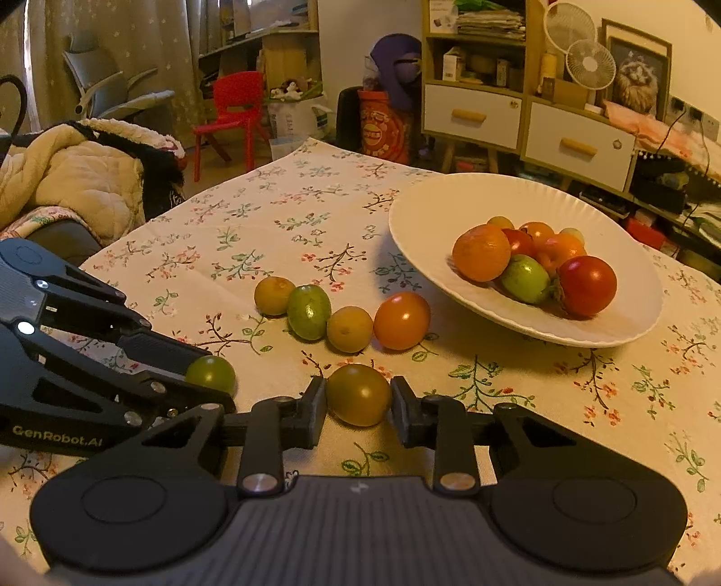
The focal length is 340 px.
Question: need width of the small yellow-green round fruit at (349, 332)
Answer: about 0.025 meters

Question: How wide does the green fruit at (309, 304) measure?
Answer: about 0.026 meters

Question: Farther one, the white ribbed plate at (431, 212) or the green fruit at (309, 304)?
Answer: the white ribbed plate

